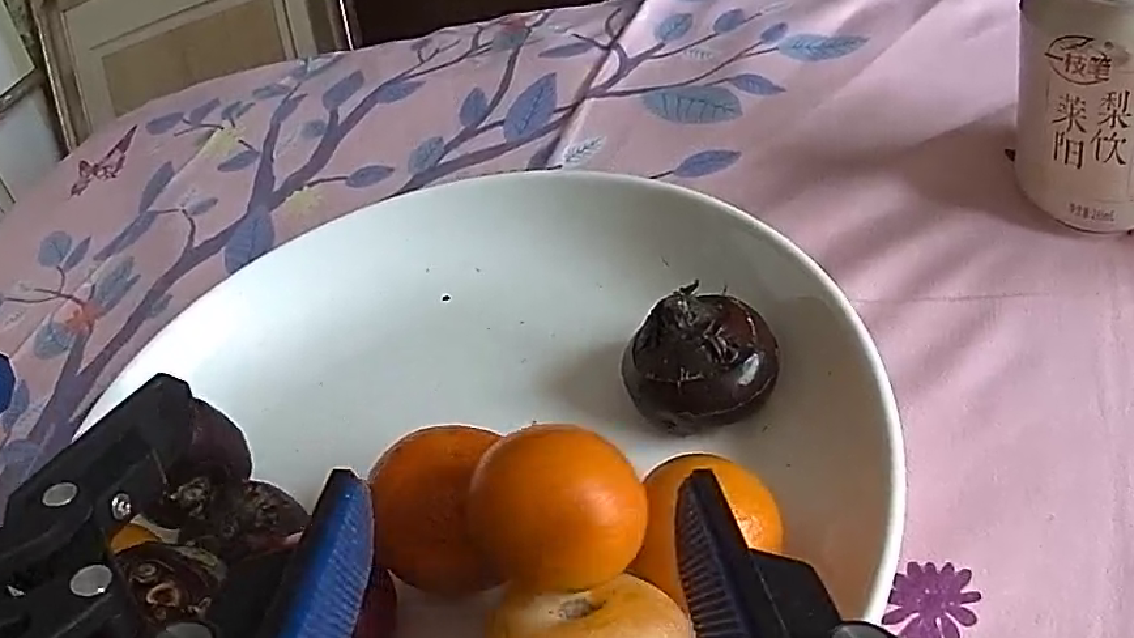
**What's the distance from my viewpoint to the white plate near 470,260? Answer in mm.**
303

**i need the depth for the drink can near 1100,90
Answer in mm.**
203

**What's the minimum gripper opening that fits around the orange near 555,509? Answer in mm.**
36

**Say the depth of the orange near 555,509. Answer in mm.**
152

